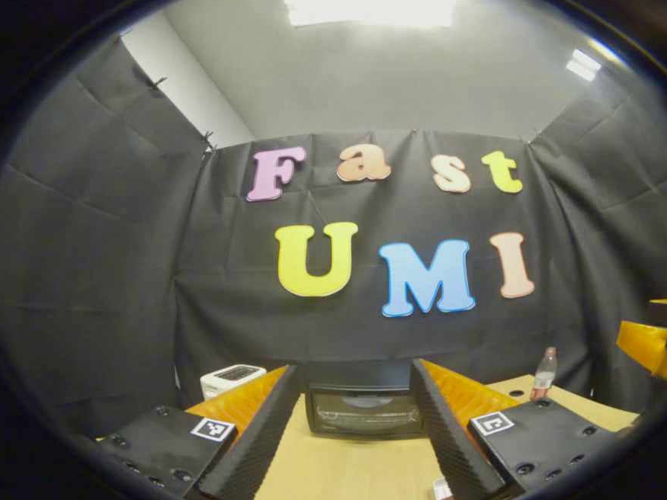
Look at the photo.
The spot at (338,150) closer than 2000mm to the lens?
Yes.
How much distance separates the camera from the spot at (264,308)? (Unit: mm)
Maybe 933mm.
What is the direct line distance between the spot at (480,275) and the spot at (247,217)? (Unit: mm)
Straight line: 1092mm.
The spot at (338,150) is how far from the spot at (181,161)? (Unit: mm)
Looks like 893mm.
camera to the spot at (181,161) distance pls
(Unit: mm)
Looks like 1099mm.
